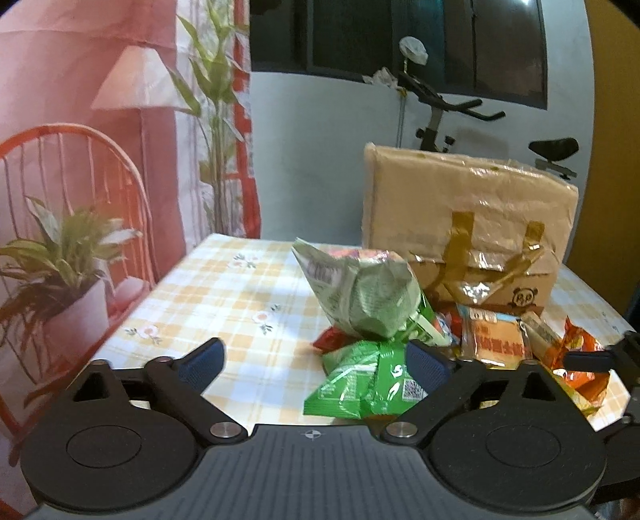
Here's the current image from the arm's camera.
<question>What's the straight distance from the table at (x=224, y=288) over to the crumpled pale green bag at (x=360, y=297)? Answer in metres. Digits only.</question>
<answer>0.273</answer>
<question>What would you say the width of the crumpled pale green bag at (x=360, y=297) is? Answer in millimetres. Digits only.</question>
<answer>112</answer>
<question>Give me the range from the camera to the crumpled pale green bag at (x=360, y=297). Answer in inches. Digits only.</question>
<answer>10.2</answer>
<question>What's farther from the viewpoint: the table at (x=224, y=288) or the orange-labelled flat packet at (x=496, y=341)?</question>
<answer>table</answer>
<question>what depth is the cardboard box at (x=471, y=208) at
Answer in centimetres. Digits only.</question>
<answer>30.2</answer>
